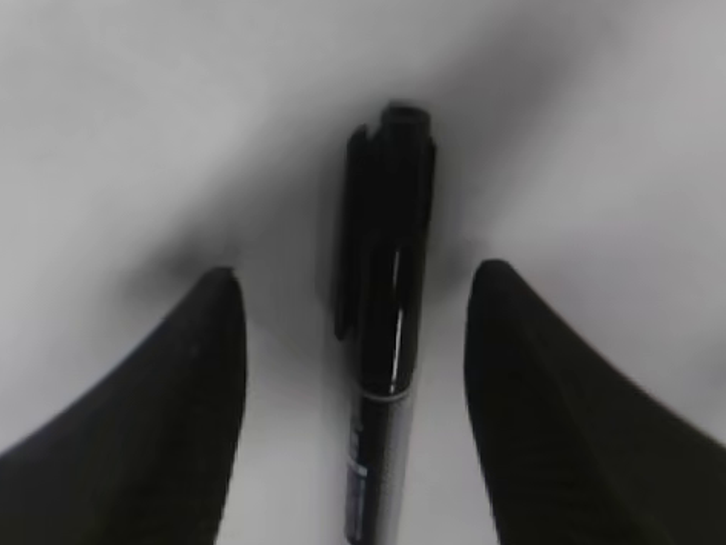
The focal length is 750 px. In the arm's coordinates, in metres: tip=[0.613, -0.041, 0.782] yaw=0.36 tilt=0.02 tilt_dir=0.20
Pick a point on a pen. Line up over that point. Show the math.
Pen: pixel (389, 161)
Spot straight below the gripper: (359, 321)
Offset right in the picture ≈ 0.004 m
Offset up in the picture ≈ 0.028 m
Picture right, in the arm's axes = (cos(yaw), sin(yaw)) = (cos(0.36), sin(0.36)) = (0.936, 0.352)
Picture up, in the arm's axes = (-sin(yaw), cos(yaw)) = (-0.352, 0.936)
Move = offset right × picture right + offset up × picture up = 0.004 × (0.936, 0.352) + 0.028 × (-0.352, 0.936) = (-0.006, 0.028) m
Goal = tip + move = (0.613, -0.041) + (-0.006, 0.028) = (0.607, -0.013) m
Length of the move = √((-0.006)² + 0.028²) = 0.029 m
Lined up already (within 0.02 m)? 0.029 ≥ 0.02, so no
